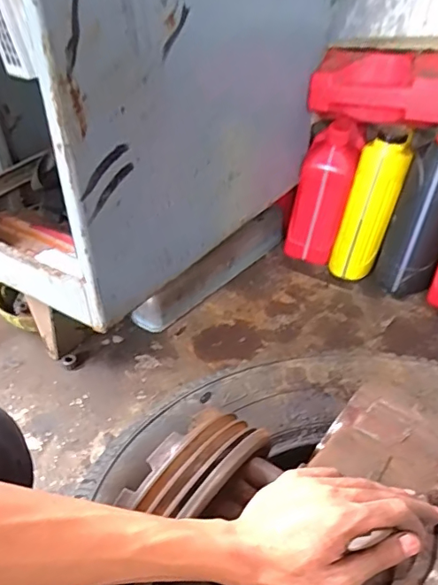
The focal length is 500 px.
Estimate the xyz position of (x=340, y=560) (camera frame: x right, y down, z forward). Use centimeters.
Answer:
(8.4, 18.3, 31.4)

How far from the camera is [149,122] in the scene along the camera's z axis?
2.442ft

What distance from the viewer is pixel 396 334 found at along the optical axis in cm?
106.8

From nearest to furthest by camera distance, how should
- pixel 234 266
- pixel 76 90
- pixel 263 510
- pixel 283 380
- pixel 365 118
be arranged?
pixel 263 510
pixel 76 90
pixel 283 380
pixel 365 118
pixel 234 266

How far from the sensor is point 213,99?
2.830ft

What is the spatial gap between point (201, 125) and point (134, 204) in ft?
0.551

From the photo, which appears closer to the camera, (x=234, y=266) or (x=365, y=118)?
(x=365, y=118)

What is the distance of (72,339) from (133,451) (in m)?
0.459

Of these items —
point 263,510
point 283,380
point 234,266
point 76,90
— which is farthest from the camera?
point 234,266

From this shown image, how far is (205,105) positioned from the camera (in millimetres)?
846

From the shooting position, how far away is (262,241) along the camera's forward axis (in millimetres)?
1287

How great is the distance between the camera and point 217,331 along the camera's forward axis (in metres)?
1.066

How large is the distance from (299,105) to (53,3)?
590mm

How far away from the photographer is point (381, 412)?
52.3 centimetres

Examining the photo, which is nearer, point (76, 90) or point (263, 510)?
point (263, 510)

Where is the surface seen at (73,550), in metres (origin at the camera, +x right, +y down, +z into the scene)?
(-0.090, 0.159, 0.273)

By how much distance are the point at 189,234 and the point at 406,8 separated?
0.615 metres

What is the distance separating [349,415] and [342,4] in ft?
3.008

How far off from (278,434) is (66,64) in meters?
0.493

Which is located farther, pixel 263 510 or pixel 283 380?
pixel 283 380

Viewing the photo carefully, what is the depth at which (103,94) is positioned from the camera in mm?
670

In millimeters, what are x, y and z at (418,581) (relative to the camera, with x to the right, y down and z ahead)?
(148, 213, 343)

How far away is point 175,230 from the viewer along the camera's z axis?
86.7cm
